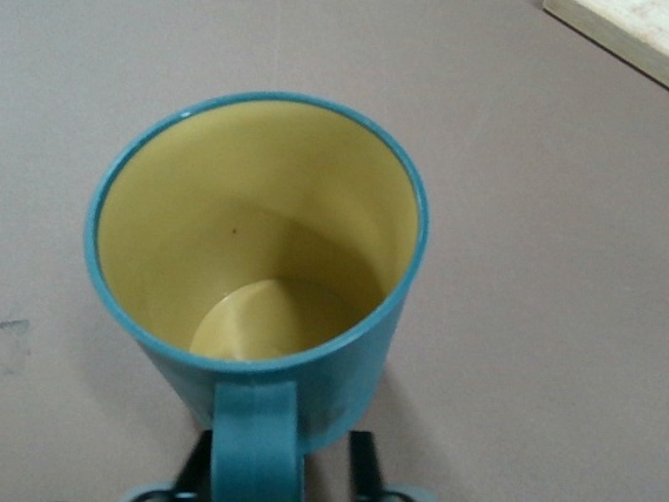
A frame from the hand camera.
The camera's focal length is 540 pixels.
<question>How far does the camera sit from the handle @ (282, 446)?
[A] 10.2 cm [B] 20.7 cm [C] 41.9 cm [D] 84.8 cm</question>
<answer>A</answer>
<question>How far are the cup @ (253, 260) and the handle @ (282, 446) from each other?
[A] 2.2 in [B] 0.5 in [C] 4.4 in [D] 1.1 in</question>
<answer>C</answer>
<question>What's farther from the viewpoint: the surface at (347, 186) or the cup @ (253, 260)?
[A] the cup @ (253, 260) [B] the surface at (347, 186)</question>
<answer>A</answer>
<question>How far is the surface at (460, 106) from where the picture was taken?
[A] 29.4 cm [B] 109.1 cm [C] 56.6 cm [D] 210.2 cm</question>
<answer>A</answer>
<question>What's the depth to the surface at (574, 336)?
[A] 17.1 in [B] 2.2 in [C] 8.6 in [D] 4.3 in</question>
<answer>C</answer>
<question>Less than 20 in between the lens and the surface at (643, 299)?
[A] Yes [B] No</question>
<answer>A</answer>
